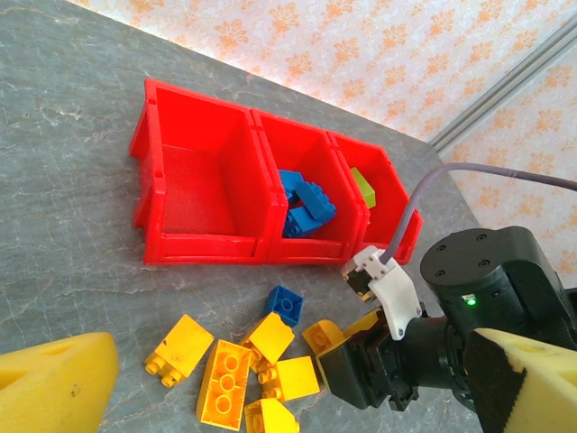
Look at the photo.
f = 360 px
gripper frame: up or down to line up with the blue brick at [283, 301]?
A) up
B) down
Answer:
B)
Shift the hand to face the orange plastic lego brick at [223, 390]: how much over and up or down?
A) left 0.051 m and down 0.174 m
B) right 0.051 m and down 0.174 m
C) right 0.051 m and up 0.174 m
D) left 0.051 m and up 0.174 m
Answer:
A)
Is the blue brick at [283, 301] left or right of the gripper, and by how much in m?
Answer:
Left 0.005 m
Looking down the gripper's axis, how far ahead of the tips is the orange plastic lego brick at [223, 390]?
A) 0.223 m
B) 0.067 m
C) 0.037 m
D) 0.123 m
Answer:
D)
